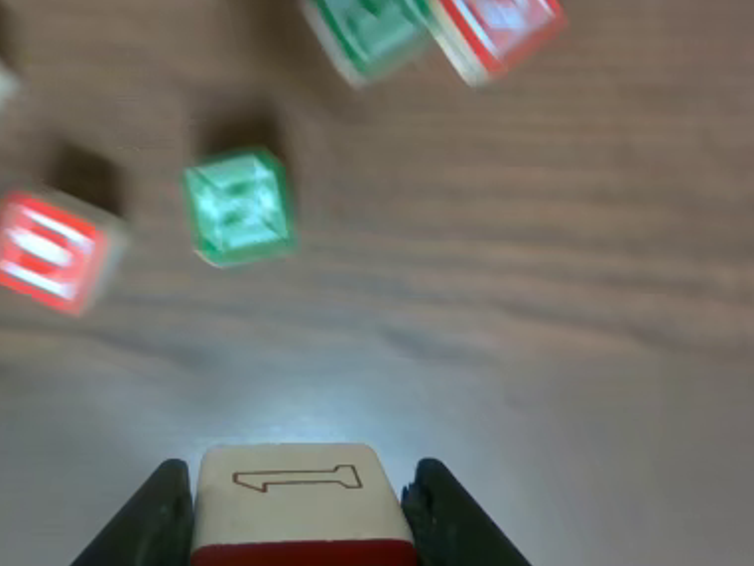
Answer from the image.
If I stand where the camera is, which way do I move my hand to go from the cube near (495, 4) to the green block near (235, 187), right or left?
Left.
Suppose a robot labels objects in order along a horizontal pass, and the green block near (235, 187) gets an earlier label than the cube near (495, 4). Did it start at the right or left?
Left.
